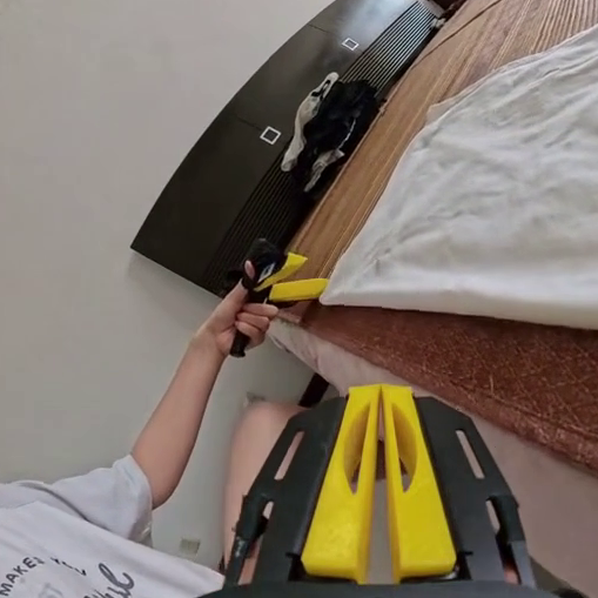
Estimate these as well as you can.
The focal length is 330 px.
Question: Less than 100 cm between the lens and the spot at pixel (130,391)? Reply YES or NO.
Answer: NO

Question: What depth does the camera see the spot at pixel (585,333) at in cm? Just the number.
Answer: 14

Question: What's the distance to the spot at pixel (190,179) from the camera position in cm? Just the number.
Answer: 161

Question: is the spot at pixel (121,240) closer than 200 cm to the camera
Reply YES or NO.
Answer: YES

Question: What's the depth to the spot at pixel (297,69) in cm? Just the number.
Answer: 169

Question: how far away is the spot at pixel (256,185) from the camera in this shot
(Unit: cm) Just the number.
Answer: 162

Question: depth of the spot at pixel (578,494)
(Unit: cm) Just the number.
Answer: 11

